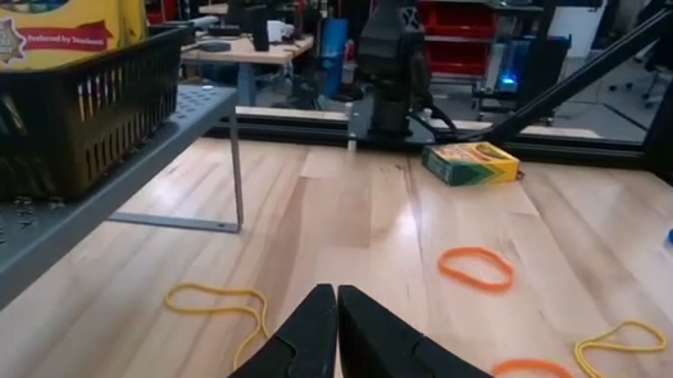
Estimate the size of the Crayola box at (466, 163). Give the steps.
True size: about 11.1 cm
Edges: (426, 166), (518, 160)
Apparent size = sqrt((518 - 426)^2 + (166 - 160)^2) = 92 px
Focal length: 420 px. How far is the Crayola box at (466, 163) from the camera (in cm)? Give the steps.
Depth = focal length * true size / apparent size = 420 * 11.1 / 92 = 50.7 cm
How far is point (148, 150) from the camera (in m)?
0.226
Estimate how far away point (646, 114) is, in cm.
322.9
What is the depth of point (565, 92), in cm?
53.8
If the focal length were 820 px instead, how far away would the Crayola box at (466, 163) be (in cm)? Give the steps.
Depth = focal length * true size / apparent size = 820 * 11.1 / 92 = 98.9 cm
